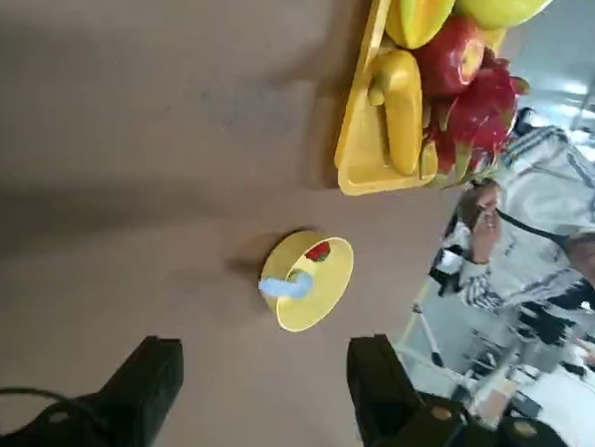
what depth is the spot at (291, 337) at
Approx. 53.6 cm
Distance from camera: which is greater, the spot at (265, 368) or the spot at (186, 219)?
The spot at (265, 368)
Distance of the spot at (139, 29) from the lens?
Approx. 24.7 cm
